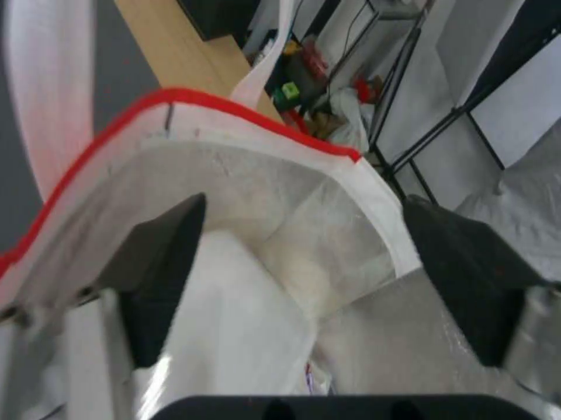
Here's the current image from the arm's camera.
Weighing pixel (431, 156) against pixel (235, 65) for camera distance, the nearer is pixel (235, 65).
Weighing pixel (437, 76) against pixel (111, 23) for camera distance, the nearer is pixel (111, 23).
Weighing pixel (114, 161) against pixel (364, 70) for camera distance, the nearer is pixel (114, 161).
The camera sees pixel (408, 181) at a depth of 2.58 meters.
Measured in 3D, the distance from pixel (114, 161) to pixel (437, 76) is 2.64 meters.
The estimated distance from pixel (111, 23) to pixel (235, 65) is 0.26 meters.
